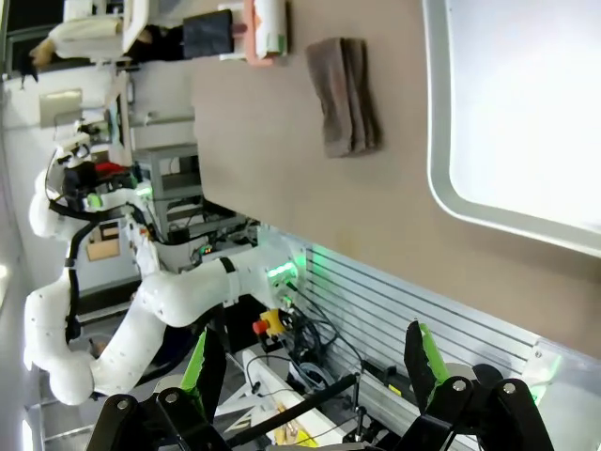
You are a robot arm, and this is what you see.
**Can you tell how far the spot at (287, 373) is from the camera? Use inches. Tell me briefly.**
In camera coordinates, the spot at (287, 373) has a depth of 40.2in.

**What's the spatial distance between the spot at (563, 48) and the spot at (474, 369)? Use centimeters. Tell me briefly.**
The distance separating the spot at (563, 48) and the spot at (474, 369) is roughly 51.4cm.

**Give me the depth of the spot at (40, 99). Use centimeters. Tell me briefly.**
The depth of the spot at (40, 99) is 399.4cm.

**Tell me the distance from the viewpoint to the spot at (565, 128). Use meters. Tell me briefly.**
The distance from the camera to the spot at (565, 128) is 0.244m.

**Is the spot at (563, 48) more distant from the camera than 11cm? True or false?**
True.

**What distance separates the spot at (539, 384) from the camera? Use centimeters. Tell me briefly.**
From the viewpoint of this photo, the spot at (539, 384) is 40.3cm away.

